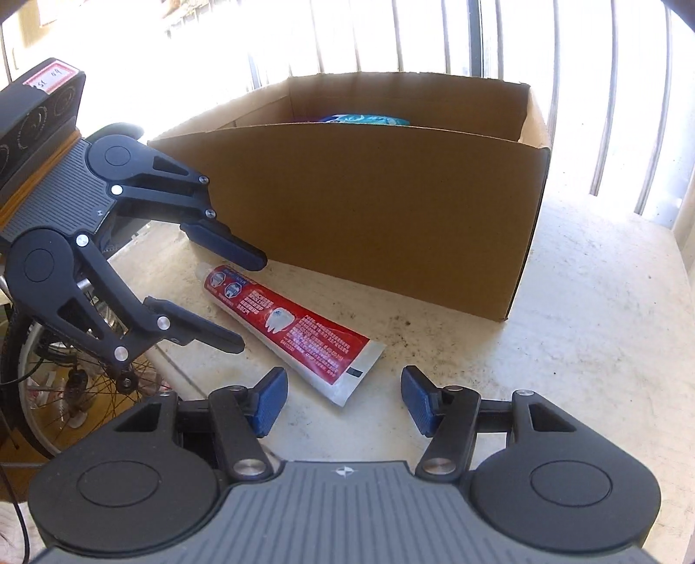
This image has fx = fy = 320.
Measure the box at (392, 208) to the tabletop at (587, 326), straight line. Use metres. About 0.156 metres, straight-line.
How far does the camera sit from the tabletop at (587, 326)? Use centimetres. Roughly 17.4 centimetres.
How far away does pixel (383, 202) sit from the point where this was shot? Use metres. 0.164 metres.
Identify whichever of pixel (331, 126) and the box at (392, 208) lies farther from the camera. The box at (392, 208) is more distant.
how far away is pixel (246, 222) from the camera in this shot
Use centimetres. Its depth is about 23.0 centimetres.
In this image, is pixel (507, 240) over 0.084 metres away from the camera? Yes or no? yes
